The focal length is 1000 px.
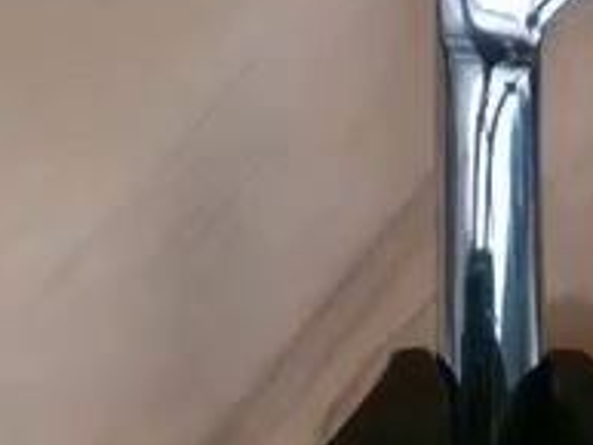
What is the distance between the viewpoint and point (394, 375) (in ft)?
0.322

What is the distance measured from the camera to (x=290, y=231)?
0.440 ft

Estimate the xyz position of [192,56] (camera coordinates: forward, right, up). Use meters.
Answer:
(0.136, -0.014, 0.022)

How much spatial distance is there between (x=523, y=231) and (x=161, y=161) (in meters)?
0.054

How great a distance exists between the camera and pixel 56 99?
0.136 m

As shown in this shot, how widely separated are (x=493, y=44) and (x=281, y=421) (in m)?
0.059

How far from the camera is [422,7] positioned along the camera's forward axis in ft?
0.448

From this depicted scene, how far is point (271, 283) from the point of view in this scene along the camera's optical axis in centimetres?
13.4

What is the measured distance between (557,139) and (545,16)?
1.35 inches

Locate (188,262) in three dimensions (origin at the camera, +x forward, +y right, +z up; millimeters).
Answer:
(134, -14, -5)

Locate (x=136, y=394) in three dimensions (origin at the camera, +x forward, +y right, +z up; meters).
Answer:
(0.133, -0.020, -0.022)

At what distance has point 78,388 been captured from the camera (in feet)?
0.436

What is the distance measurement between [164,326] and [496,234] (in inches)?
2.04

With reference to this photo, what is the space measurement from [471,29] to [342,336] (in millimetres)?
48

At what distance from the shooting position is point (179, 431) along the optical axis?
0.132m

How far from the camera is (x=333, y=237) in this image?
5.28 inches

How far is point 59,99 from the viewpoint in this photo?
0.136 metres

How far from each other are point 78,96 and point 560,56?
6.6 centimetres
